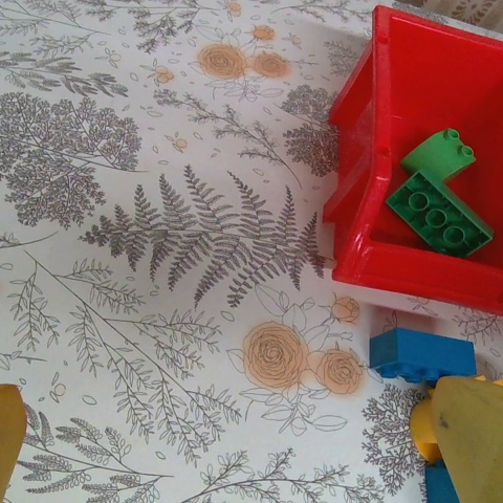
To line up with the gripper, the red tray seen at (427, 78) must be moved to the left in this image.
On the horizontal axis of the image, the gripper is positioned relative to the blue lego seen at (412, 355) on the left.
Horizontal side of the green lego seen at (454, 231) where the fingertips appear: left
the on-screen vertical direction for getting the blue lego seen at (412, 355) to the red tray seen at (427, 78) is up
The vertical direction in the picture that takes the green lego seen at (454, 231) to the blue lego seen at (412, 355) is down.
